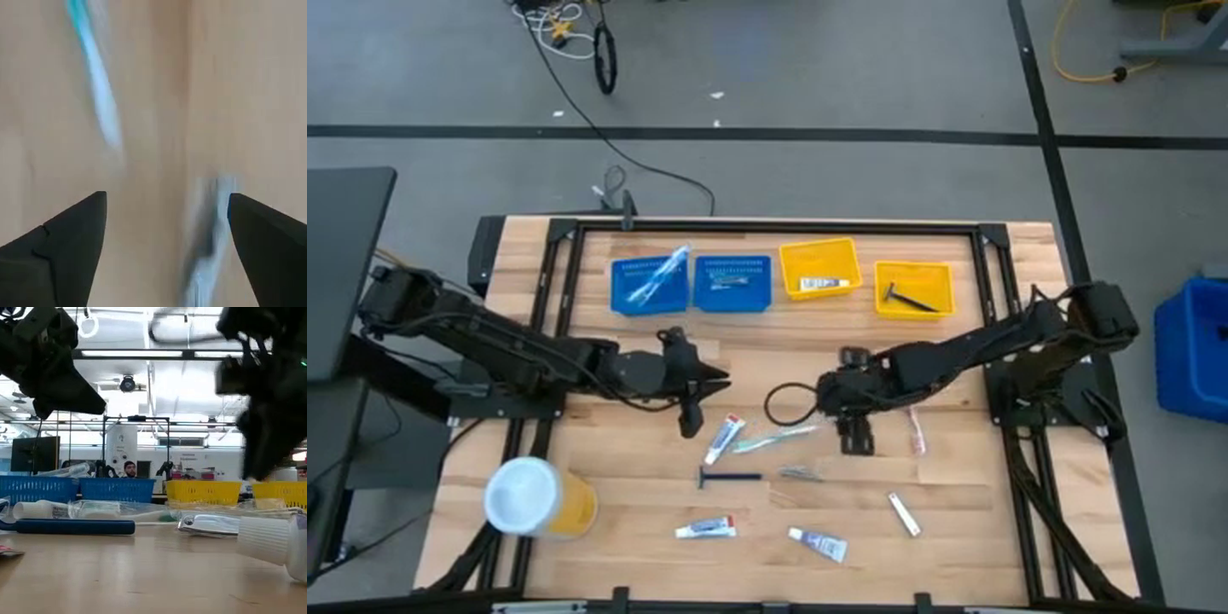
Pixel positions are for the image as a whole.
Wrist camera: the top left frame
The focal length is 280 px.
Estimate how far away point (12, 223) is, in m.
0.151
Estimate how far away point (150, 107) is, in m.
0.157
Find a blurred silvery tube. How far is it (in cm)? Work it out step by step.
Location: (205, 239)
Edges: (194, 238), (226, 247)
Apparent size = √((226 - 194)² + (247 - 238)²) = 33 px
Physical size ≈ 1.9 cm
Distance from the camera = focal length × physical size / apparent size = 280 × 1.9 / 33 = 16.1 cm
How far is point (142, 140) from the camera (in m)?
0.157
